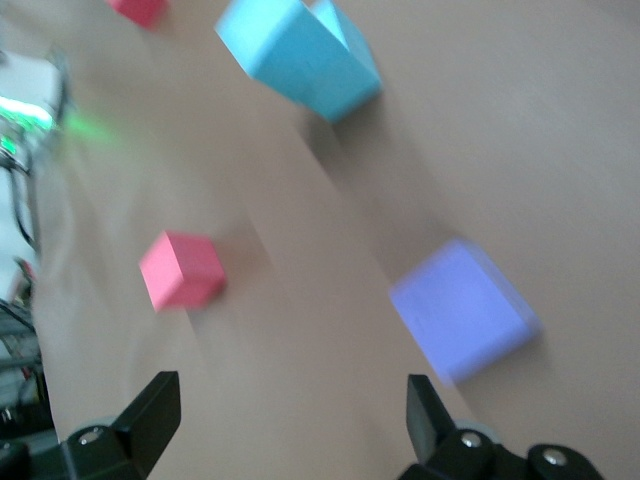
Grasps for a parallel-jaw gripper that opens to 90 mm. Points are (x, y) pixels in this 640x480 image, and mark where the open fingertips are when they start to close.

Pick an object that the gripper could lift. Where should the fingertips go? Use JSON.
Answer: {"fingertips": [[184, 231], [184, 312]]}

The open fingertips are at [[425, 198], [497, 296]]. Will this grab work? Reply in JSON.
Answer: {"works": false, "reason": "finger_hits_object"}

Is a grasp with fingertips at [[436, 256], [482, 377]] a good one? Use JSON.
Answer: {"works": true}

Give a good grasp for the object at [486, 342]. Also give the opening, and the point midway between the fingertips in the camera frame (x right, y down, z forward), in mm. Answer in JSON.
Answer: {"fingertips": [[425, 263], [497, 372]], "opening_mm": 84, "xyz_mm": [92, 49, 261]}

